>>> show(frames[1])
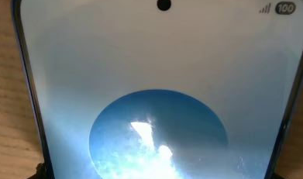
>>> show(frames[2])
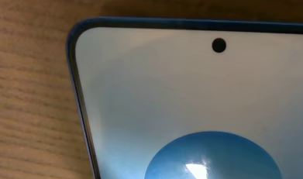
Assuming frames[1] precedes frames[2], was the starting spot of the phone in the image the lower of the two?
No.
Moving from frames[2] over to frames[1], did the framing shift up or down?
Down.
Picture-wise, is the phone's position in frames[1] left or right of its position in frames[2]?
Left.
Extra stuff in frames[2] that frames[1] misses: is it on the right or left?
Left.
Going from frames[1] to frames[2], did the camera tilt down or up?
Up.
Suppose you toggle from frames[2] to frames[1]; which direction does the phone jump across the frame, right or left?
Left.
